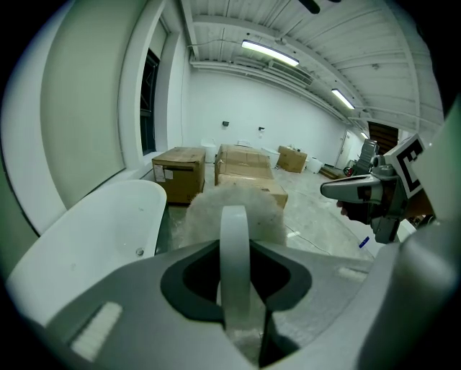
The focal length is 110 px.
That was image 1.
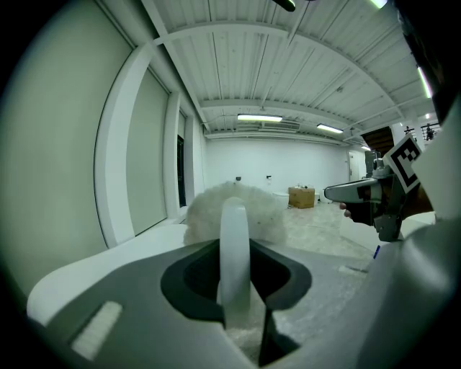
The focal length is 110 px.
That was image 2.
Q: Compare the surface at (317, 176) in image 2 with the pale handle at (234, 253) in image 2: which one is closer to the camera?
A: pale handle at (234, 253) in image 2
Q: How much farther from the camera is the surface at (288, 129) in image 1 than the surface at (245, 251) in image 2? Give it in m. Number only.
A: 2.87
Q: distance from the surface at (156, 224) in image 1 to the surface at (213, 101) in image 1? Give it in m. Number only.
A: 3.05
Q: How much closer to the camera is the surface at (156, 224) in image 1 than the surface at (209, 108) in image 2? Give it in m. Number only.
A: 1.79
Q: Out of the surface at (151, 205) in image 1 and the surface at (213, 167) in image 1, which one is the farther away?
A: surface at (213, 167) in image 1
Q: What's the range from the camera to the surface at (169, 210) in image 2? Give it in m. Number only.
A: 1.46
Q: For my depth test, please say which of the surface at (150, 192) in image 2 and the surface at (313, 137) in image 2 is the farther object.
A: surface at (313, 137) in image 2
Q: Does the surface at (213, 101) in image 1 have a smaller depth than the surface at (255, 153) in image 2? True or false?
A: true
